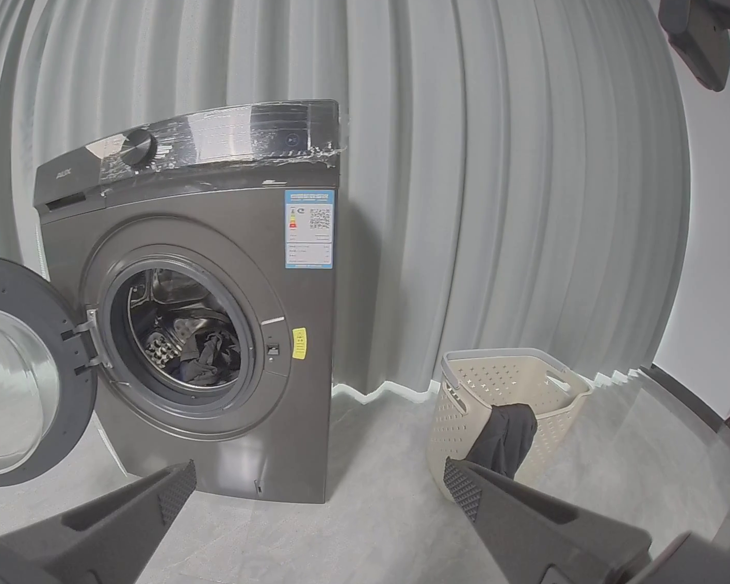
Prompt: How far into the scene is point (153, 448), counting from the camera, in cm? Leave out the unit.
Response: 44.3

Prompt: Which is more close to camera, point (389, 553) or point (154, 280)?
Response: point (389, 553)

Prompt: Which object has the greater depth, point (376, 269) or point (208, 211)?
Response: point (376, 269)

Prompt: What's the camera's distance to point (321, 366), in cm? Leave out the unit.
Response: 42.7

Prompt: What's the as-the-crow-flies distance from point (153, 448) to point (154, 280), in cm? Leave out the unit.
Response: 47.8

Prompt: What is the distance between point (389, 553) and point (376, 269), measured point to point, in cm? Leave out the unit.
Response: 81.6

